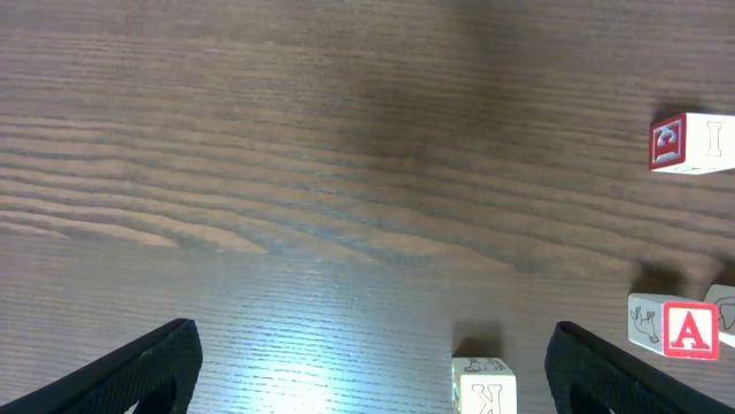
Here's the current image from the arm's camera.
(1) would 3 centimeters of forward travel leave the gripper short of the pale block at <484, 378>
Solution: Yes
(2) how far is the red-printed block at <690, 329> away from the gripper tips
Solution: Roughly 208 millimeters
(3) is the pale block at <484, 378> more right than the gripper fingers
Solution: Yes
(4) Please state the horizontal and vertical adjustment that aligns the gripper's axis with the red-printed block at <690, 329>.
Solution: 176 millimeters right / 76 millimeters down
